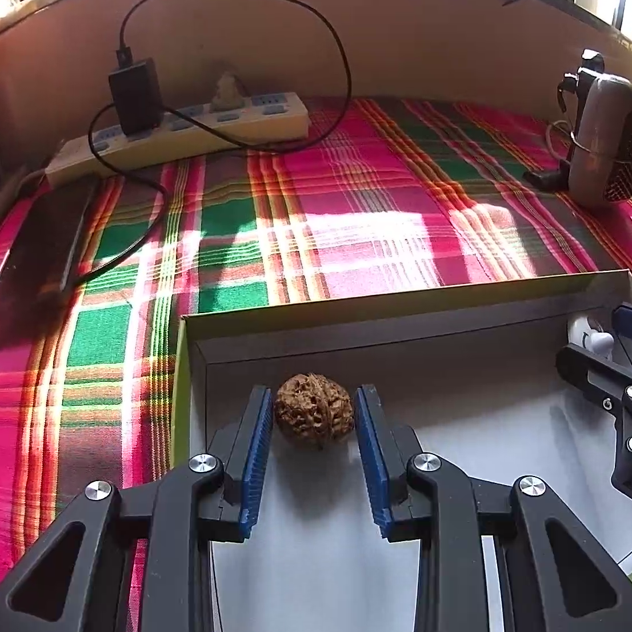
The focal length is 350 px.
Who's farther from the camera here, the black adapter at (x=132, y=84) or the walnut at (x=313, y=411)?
The black adapter.

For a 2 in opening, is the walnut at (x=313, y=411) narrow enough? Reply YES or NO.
YES.

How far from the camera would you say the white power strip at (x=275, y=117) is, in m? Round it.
Approx. 0.27 m.

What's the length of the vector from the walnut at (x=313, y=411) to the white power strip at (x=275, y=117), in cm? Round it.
Approx. 26 cm.

